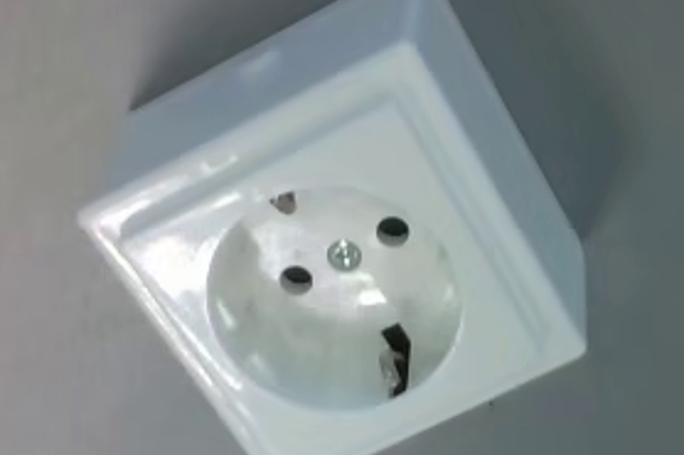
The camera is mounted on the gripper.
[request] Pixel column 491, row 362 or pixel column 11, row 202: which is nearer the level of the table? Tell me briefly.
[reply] The one that's lower is pixel column 11, row 202.
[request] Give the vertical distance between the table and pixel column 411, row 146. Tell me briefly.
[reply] Measured up from the table, pixel column 411, row 146 is at 5.1 centimeters.
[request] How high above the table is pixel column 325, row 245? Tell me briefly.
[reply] Measured up from the table, pixel column 325, row 245 is at 3.5 centimeters.
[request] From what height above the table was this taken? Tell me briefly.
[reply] The camera is 26.4 centimeters above the table.
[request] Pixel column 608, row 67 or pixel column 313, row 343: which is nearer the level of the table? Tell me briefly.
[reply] Of pixel column 608, row 67 and pixel column 313, row 343, pixel column 608, row 67 is lower.
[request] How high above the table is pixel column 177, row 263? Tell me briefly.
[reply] Relative to the table, the height of pixel column 177, row 263 is 5.1 centimeters.
